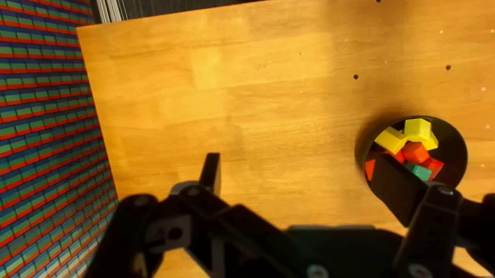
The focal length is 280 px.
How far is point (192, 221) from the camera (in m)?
0.111
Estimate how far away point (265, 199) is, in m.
0.602
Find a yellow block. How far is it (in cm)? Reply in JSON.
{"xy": [391, 139], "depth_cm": 52.4}
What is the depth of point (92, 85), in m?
0.575
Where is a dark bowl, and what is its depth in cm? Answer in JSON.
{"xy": [451, 151], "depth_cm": 52.3}
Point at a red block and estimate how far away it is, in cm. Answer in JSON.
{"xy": [415, 153], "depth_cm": 51.7}
